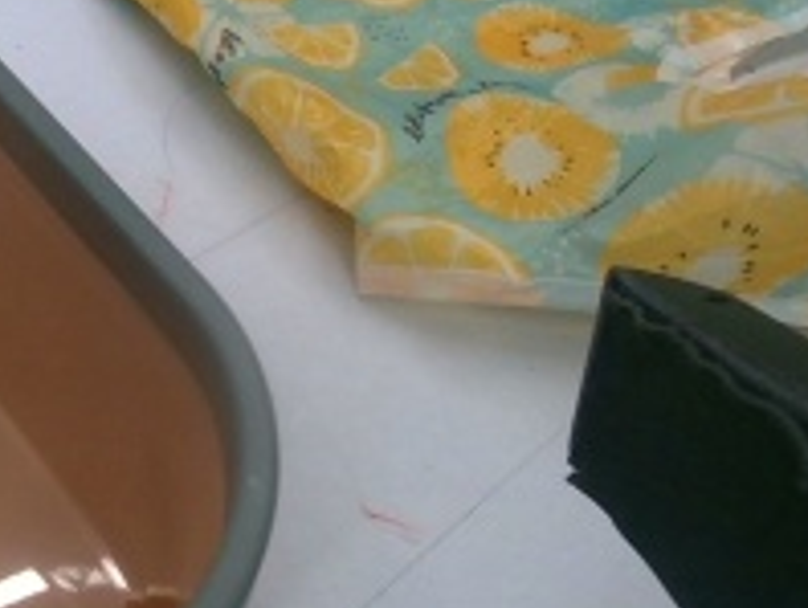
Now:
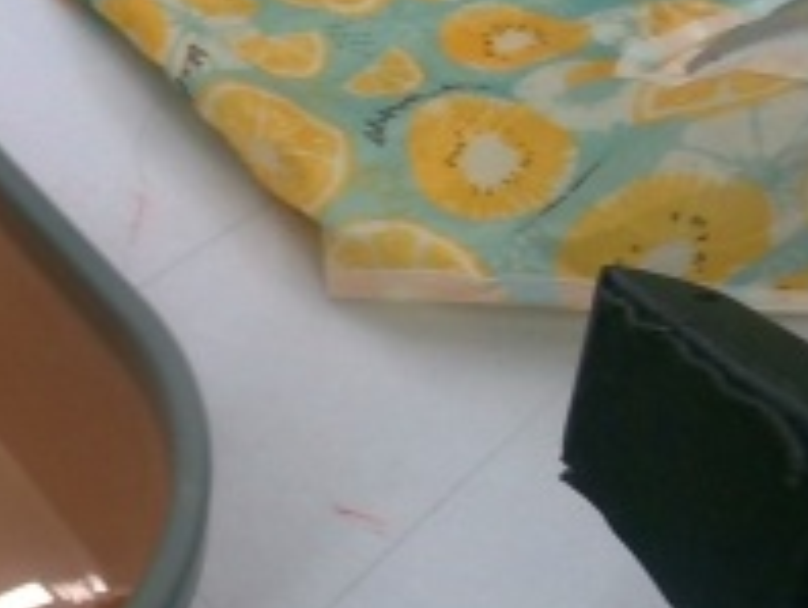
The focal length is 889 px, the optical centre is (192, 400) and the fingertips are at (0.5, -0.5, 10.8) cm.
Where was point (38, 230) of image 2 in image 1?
[91, 203]
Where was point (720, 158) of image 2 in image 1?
[776, 164]
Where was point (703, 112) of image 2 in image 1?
[757, 117]
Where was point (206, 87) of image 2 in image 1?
[239, 74]
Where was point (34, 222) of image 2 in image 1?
[88, 194]
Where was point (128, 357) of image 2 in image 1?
[185, 343]
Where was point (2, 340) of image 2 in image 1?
[31, 324]
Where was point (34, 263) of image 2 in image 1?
[82, 240]
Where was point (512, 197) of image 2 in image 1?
[552, 199]
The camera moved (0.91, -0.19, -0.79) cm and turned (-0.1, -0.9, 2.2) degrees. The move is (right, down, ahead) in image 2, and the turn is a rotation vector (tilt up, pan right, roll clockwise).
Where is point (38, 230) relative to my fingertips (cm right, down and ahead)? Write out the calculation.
Match in image 1: (91, 203)
Lens distortion: small
Corrected for the turn = (91, 203) rotated by (0.1, 0.9, -2.2) degrees = (98, 205)
Shift in x = 98 - 38 = 60 px
Pixels from centre = 98 - 192 = -94 px
Depth = (focal length * move right - pixels from centre * move ahead) / shift = (889 * 0.91 - (-94) * (-0.79)) / 60 = (808.99 - 74.26) / 60 = 734.73 / 60 = 12.2 cm
Right of the camera = (x - centre x) * depth / focal length = (38 - 192) * 12.2 / 889 = -2.1 cm
Down from the camera = (y - centre y) * depth / focal length = (230 - 400) * 12.2 / 889 = -2.3 cm
Offset = (right, down, depth) - fingertips = (-2.1, -2.3, 12.2) - (0.5, -0.5, 10.8) = (-2.6, -1.8, 1.4) cm
Between the fingers? no
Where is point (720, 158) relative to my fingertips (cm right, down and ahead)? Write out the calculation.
Match in image 1: (776, 164)
Lens distortion: small
Corrected for the turn = (776, 164) rotated by (0.1, 0.9, -2.2) degrees = (787, 137)
Shift in x = 787 - 720 = 67 px
Pixels from centre = 787 - 192 = 595 px
Depth = (focal length * move right - pixels from centre * move ahead) / shift = (889 * 0.91 - 595 * (-0.79)) / 67 = (808.99 - (-470.05)) / 67 = 1279.04 / 67 = 19.1 cm
Right of the camera ~ 11.5 cm
Down from the camera ~ -5.3 cm
Offset = (right, down, depth) - fingertips = (11.5, -5.3, 19.1) - (0.5, -0.5, 10.8) = (11.0, -4.8, 8.3) cm
Between the fingers? no
